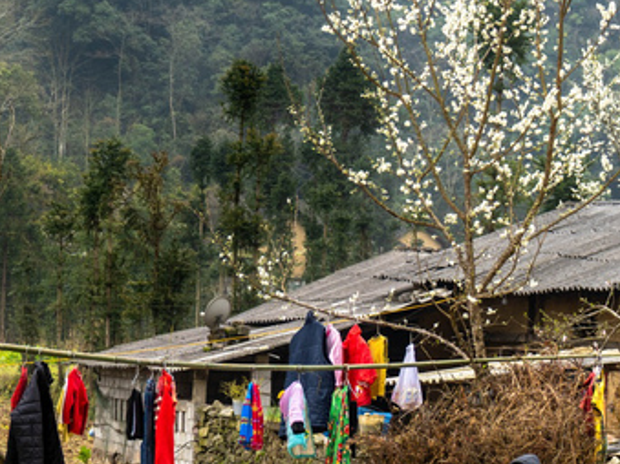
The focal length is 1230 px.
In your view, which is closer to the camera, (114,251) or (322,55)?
(114,251)

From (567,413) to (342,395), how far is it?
2777 mm

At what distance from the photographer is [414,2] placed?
37.3ft

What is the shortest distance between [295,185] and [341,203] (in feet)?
5.71

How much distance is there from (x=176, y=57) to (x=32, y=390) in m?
70.5

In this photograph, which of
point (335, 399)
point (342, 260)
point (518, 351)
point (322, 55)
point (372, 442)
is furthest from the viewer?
point (322, 55)

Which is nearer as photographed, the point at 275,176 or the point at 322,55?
the point at 275,176

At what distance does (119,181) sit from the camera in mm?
33013

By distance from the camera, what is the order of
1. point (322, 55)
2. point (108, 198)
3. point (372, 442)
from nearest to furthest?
point (372, 442)
point (108, 198)
point (322, 55)

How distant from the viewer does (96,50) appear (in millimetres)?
78083

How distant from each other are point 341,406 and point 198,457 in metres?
6.41

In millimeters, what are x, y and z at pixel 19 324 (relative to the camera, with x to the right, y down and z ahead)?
(-9645, 3071, 40307)

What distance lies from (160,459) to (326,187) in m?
29.4

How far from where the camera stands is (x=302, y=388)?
39.8ft

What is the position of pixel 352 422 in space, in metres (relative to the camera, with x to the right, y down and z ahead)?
(0.39, 1.80, 11.71)

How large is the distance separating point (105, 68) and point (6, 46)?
9022mm

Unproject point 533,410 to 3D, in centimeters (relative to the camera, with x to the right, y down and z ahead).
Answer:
(159, 128, 903)

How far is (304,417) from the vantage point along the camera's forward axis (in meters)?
12.1

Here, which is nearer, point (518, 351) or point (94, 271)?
point (518, 351)

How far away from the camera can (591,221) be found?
77.3 feet

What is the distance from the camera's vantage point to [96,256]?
33498 millimetres

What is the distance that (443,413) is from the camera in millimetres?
9263

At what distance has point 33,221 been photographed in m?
49.2
